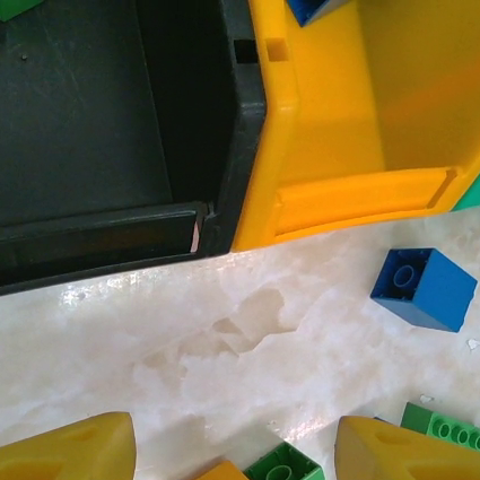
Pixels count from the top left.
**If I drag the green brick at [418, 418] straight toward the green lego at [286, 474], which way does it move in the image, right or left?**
left

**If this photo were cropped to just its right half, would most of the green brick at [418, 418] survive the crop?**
yes

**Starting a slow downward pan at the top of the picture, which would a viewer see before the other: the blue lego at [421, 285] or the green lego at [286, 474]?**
the blue lego

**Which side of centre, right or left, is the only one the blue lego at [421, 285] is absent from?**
left

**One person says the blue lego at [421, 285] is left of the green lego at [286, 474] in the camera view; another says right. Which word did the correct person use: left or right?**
right

